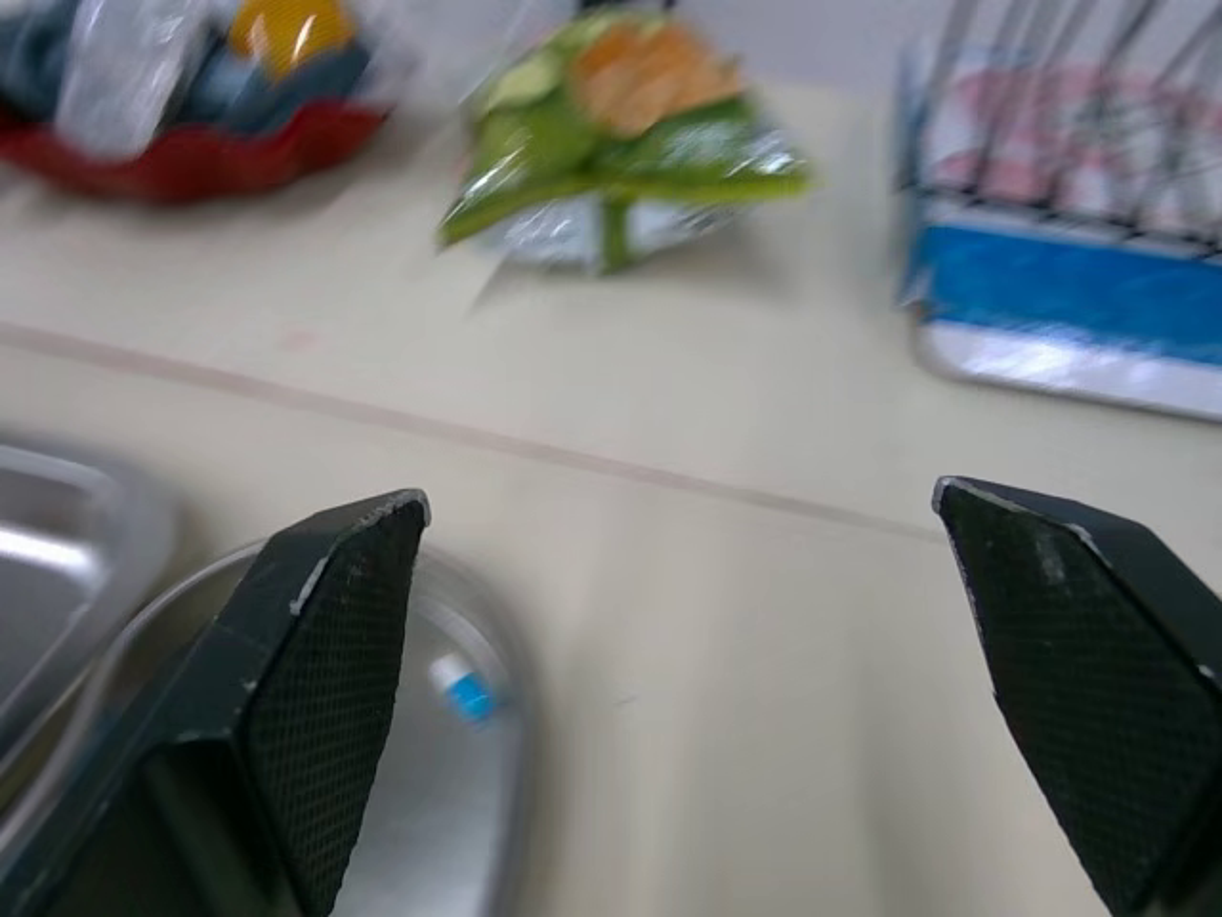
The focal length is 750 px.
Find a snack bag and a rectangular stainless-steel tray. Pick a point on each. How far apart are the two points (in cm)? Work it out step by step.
Snack bag: pixel (625, 142), depth ~ 30.3 cm
Rectangular stainless-steel tray: pixel (86, 524), depth ~ 22.2 cm
Offset in the image plane ~ 22.0 cm
Depth offset = 30.3 - 22.2 = 8.1 cm
Distance = sqrt(offset in the image plane**2 + depth offset**2) = sqrt(22.0**2 + 8.1**2) = 23.4 cm
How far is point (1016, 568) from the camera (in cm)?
8.2
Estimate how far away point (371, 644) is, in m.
0.080
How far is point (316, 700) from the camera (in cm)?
6.7
